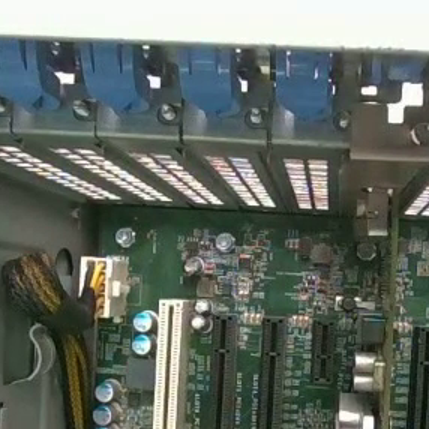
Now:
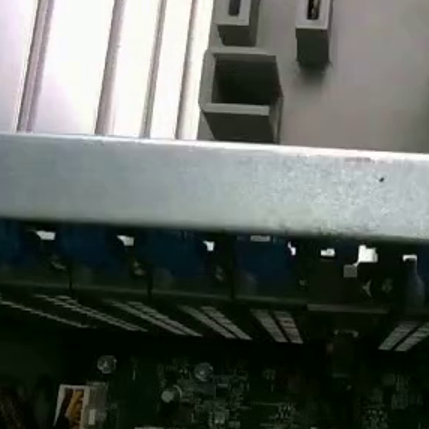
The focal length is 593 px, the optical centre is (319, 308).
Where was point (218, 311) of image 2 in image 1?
[248, 164]
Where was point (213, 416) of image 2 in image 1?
[237, 287]
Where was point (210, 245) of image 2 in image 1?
[244, 85]
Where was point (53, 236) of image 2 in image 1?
[73, 78]
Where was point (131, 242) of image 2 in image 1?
[158, 84]
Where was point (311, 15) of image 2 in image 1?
out of view
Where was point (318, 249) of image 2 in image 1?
[359, 88]
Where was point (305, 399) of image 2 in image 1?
[329, 268]
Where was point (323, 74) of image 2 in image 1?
out of view
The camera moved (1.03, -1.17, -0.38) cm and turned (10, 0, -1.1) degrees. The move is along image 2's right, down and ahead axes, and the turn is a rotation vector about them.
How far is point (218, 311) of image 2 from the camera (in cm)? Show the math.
Match in image 1: (248, 164)
Lens distortion: small
Corrected for the turn = (248, 164) rotated by (-10, 0, 1.1) degrees = (252, 269)
Shift in y = 269 - 311 = -42 px
Pixels from centre = 269 - 308 = -39 px
Depth = (focal length * move down - pixels from centre * move ahead) / shift = (593 * (-1.17) - (-39) * (-0.38)) / (-42) = (-693.81 - 14.82) / (-42) = -708.63 / (-42) = 16.9 cm
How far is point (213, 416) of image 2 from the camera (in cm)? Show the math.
Match in image 1: (237, 287)
Lens distortion: small
Corrected for the turn = (237, 287) rotated by (-10, 0, 1.1) degrees = (236, 389)
Shift in y = 389 - 416 = -27 px
Pixels from centre = 389 - 308 = 81 px
Depth = (focal length * move down - pixels from centre * move ahead) / shift = (593 * (-1.17) - 81 * (-0.38)) / (-27) = (-693.81 - (-30.78)) / (-27) = -663.03 / (-27) = 24.6 cm
